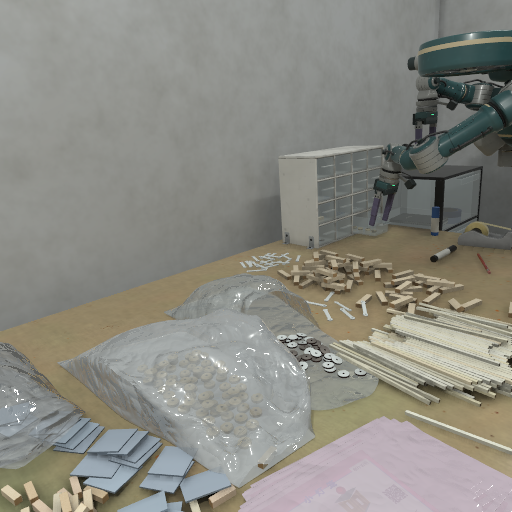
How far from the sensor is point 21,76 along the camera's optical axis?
39.85 inches

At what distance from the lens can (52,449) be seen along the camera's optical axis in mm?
605

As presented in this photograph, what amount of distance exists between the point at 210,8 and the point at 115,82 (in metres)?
0.406

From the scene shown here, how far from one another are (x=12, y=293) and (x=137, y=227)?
0.369 meters

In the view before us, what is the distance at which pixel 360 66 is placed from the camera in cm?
188.2

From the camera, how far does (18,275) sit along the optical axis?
1.078 m

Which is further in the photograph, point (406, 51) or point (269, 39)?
point (406, 51)

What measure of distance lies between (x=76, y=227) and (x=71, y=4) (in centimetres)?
54.3

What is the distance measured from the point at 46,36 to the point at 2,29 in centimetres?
9.3

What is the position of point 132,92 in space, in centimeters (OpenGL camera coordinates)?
(-33.9, 44.9, -120.2)

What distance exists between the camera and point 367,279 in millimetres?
1147

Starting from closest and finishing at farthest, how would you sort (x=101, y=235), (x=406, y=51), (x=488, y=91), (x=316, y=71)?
(x=101, y=235)
(x=488, y=91)
(x=316, y=71)
(x=406, y=51)

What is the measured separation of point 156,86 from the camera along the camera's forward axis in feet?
4.093

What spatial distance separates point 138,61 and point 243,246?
0.688 meters

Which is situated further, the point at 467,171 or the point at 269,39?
the point at 467,171

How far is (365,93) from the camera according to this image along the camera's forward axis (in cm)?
193.9

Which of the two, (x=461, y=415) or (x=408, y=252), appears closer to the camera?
(x=461, y=415)

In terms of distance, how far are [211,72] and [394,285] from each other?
0.856 m

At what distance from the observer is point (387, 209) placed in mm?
1498

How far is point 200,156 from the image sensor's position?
1391mm

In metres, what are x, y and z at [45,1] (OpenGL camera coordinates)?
(-0.491, 0.593, -1.021)

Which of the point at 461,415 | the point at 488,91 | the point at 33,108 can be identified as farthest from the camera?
the point at 488,91

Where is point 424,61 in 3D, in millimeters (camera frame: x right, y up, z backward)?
(412, 476, -1071)
